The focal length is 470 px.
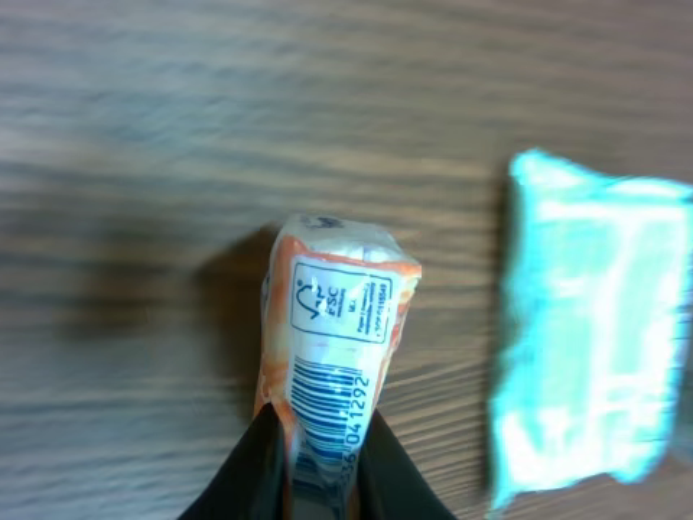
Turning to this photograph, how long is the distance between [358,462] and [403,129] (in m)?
0.11

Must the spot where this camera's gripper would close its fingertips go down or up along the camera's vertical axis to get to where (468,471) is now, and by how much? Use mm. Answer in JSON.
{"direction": "down", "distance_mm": 47}

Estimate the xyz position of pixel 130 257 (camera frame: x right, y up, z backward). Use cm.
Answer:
(-5.8, 0.1, -12.4)

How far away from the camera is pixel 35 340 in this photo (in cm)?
11.5

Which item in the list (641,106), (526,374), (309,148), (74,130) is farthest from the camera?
(641,106)

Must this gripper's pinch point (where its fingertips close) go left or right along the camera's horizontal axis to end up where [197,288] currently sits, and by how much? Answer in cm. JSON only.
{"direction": "left", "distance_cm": 3.8}

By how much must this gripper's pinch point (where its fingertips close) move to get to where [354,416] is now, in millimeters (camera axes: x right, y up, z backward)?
(6, 9, 18)

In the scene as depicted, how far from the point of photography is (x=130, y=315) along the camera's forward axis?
125 mm

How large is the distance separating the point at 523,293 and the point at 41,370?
0.15m

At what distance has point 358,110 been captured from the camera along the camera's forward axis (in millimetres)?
150

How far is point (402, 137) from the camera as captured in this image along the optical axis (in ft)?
0.52

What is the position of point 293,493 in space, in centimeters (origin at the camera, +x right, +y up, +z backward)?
(-0.9, -3.9, -7.8)

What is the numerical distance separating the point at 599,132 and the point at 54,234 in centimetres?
20.3

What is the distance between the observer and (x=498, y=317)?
0.18 metres

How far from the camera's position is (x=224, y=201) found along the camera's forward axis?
0.13 meters

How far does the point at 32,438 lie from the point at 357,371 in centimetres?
9.7

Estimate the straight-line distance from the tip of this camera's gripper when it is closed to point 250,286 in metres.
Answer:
0.06

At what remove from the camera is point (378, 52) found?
151 millimetres

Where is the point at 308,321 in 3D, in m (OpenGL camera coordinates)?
(-0.006, -0.010, -0.076)

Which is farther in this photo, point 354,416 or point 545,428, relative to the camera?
point 545,428

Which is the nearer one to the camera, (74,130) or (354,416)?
(354,416)

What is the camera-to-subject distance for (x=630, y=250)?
0.17 meters

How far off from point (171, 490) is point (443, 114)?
0.15 metres

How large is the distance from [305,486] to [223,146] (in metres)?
0.09

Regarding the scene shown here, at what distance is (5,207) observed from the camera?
0.11 m

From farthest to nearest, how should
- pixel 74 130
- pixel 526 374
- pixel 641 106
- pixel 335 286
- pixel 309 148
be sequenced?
pixel 641 106, pixel 526 374, pixel 309 148, pixel 74 130, pixel 335 286

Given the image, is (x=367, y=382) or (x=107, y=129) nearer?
(x=367, y=382)
